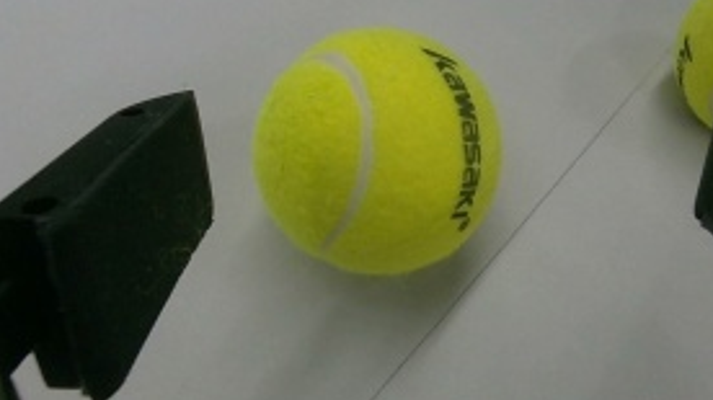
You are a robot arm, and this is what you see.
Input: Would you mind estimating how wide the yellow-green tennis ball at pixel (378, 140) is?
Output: 6 cm
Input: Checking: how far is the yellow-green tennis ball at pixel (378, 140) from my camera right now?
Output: 13 cm
